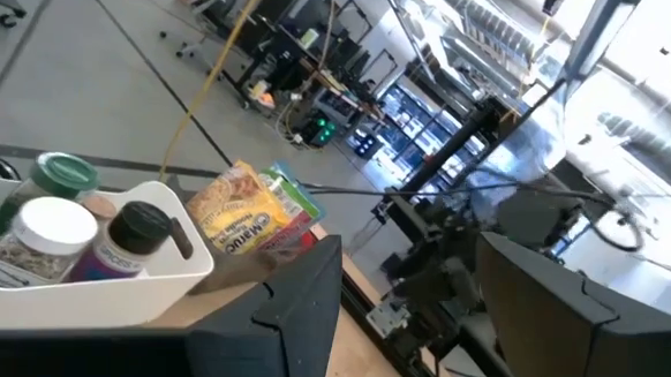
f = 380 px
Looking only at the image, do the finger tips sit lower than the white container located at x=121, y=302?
No.
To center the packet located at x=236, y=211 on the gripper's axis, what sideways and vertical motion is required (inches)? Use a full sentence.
The alignment correction needed for the packet located at x=236, y=211 in the gripper frame is 7.5in left and 6.0in down.
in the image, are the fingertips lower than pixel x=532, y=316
No.
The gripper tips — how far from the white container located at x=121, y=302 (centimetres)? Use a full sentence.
The separation between the fingertips and the white container located at x=121, y=302 measures 31.9cm.
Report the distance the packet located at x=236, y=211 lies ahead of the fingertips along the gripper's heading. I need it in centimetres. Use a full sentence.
The forward distance from the fingertips along the gripper's pointing direction to the packet located at x=236, y=211 is 35.6cm.
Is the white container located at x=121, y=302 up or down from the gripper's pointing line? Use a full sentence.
For pointing at the white container located at x=121, y=302, the required vertical shift in the gripper's frame is down.
